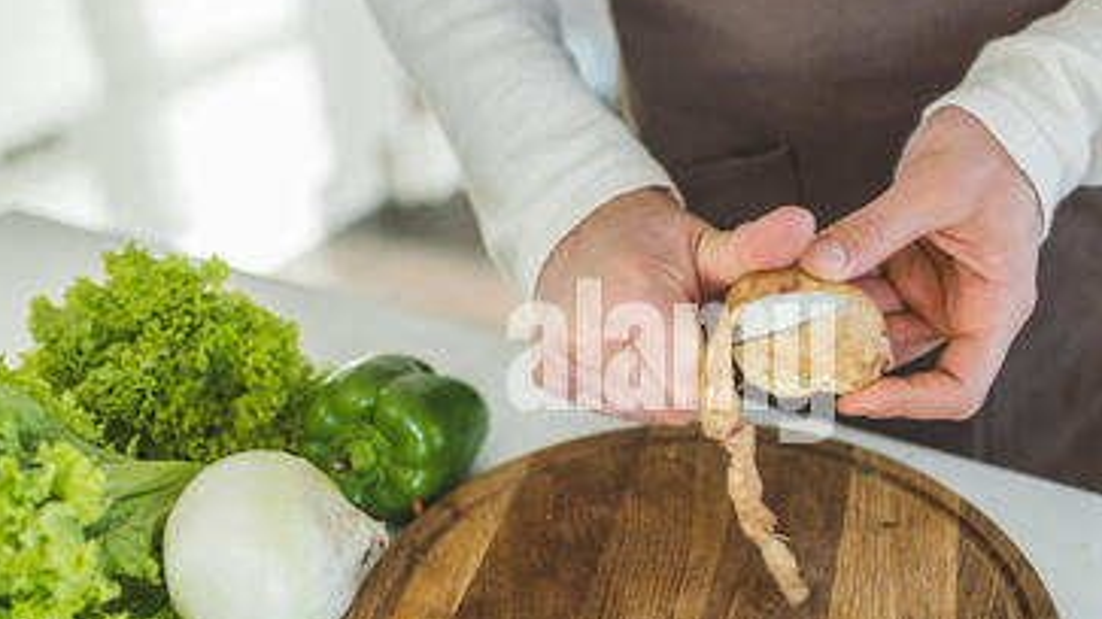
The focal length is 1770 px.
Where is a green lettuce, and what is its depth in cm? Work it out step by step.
Pixel: (168, 359)
Endpoints: (31, 326), (308, 395)
Size in the image = √((308 - 31)² + (395 - 326)²) = 285 px
Real size ≈ 14.3 cm
Depth = focal length · real size / size in the image = 1770 · 14.3 / 285 = 88.8 cm
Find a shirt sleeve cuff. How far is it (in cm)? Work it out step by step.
Pixel: (572, 216)
Endpoints: (502, 268), (654, 162)
Size in the image = √((654 - 502)² + (268 - 162)²) = 185 px
Real size ≈ 9.3 cm
Depth = focal length · real size / size in the image = 1770 · 9.3 / 185 = 89.0 cm
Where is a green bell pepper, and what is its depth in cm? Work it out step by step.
Pixel: (393, 432)
Endpoints: (305, 432), (484, 435)
Size in the image = √((484 - 305)² + (435 - 432)²) = 179 px
Real size ≈ 9.1 cm
Depth = focal length · real size / size in the image = 1770 · 9.1 / 179 = 90.0 cm
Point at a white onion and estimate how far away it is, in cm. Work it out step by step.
Pixel: (265, 553)
Endpoints: (168, 590), (374, 520)
Size in the image = √((374 - 168)² + (590 - 520)²) = 218 px
Real size ≈ 9.8 cm
Depth = focal length · real size / size in the image = 1770 · 9.8 / 218 = 79.6 cm
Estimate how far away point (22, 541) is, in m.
0.732
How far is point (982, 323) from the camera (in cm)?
83.8
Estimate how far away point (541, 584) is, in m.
0.844
